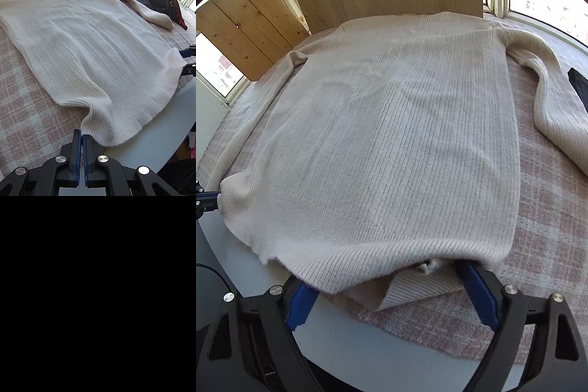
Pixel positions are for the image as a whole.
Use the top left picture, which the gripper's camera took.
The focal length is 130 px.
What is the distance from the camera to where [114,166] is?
6.8cm

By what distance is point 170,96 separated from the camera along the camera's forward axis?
0.178 metres

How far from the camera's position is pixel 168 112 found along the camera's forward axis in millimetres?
190

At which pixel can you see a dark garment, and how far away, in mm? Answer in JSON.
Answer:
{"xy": [158, 1], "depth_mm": 339}

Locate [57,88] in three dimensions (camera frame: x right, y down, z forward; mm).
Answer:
(-47, -11, 147)

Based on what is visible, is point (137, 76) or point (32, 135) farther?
point (137, 76)

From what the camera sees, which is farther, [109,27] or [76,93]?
[109,27]

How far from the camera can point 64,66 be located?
15.7cm

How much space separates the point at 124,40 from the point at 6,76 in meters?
0.205

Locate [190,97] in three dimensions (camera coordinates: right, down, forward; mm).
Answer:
(199, 0, 227)

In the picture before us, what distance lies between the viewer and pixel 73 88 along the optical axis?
15.0 centimetres

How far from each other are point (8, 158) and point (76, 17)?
0.254 metres

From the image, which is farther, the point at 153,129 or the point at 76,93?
the point at 153,129

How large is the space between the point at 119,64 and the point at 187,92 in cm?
17.2

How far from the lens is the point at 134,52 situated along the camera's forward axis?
21.1cm

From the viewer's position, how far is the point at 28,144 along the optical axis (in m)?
0.117

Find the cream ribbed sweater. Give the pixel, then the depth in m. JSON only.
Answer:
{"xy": [84, 40], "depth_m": 0.191}

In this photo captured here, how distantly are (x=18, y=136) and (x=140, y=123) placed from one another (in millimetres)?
147

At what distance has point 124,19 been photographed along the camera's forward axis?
25.8 cm

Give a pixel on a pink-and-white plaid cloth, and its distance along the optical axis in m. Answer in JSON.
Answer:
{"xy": [16, 103], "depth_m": 0.130}
